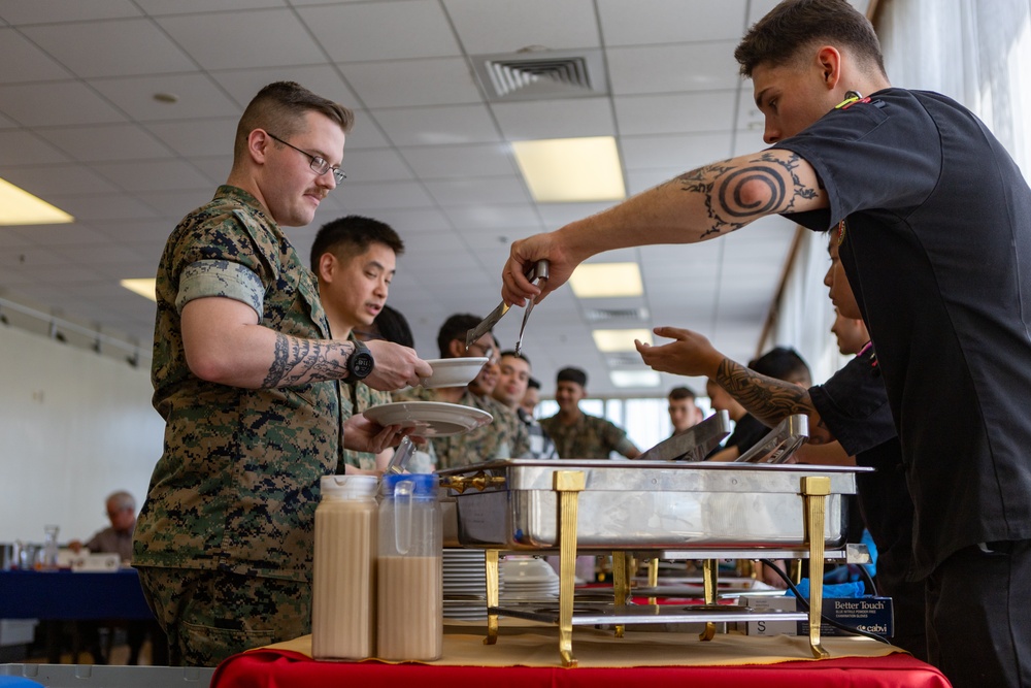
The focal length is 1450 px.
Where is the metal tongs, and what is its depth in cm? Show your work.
Pixel: (504, 307)
Endpoints: (467, 348), (546, 261)
Span in pixels = √((546 - 467)² + (348 - 261)²) = 118 px
Real span ≈ 18.1 cm
Depth = focal length × real span / span in pixels = 1450 × 18.1 / 118 = 222.4 cm
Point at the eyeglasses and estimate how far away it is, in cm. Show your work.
Pixel: (316, 161)
Endpoints: (266, 131), (345, 178)
Span in pixels = √((345 - 266)² + (178 - 131)²) = 92 px
Real span ≈ 18.8 cm
Depth = focal length × real span / span in pixels = 1450 × 18.8 / 92 = 296.3 cm
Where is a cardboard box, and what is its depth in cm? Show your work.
Pixel: (831, 610)
Endpoints: (741, 602), (894, 616)
Span in pixels = √((894 - 741)² + (616 - 602)²) = 154 px
Real span ≈ 24.5 cm
Depth = focal length × real span / span in pixels = 1450 × 24.5 / 154 = 230.7 cm
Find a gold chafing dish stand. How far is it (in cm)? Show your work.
Pixel: (651, 527)
Endpoints: (459, 530), (842, 530)
Span in pixels = 842 - 459 = 383 px
Real span ≈ 55.7 cm
Depth = focal length × real span / span in pixels = 1450 × 55.7 / 383 = 210.9 cm
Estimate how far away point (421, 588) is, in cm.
206.7
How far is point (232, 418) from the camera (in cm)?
257.1
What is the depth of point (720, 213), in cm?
204.5
